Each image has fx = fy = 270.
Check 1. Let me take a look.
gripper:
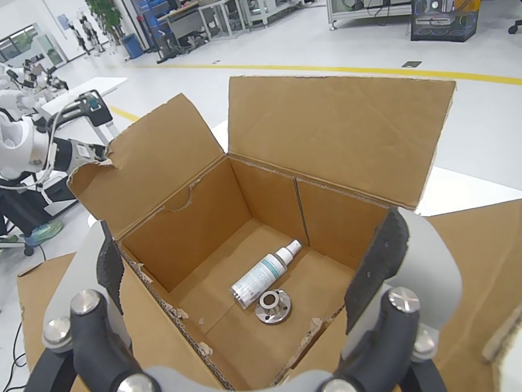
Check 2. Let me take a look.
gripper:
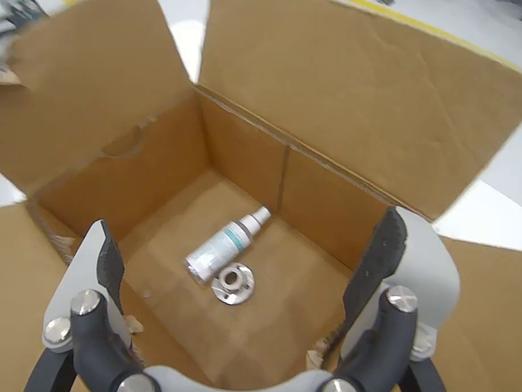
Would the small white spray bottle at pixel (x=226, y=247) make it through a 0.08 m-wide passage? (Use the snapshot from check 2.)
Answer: yes
